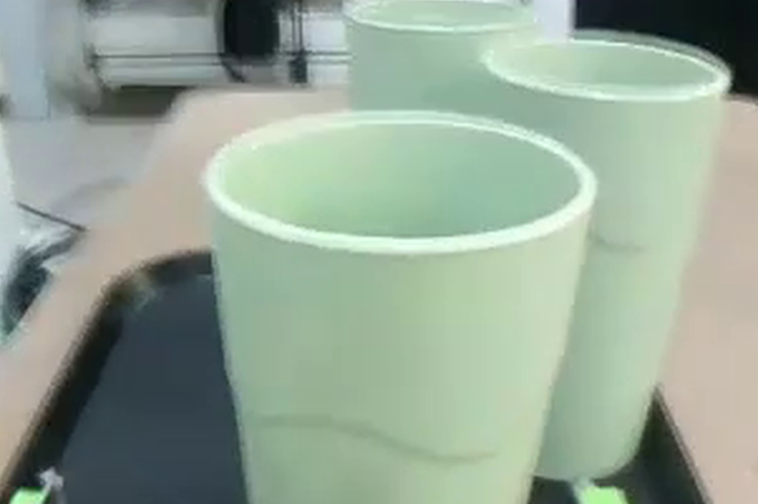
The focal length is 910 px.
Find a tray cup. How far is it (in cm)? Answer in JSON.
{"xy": [396, 248], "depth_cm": 16.5}
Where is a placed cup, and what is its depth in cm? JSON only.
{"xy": [419, 49], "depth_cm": 37.1}
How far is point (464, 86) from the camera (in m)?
0.370
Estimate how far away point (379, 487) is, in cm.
19.3
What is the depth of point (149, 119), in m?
3.892
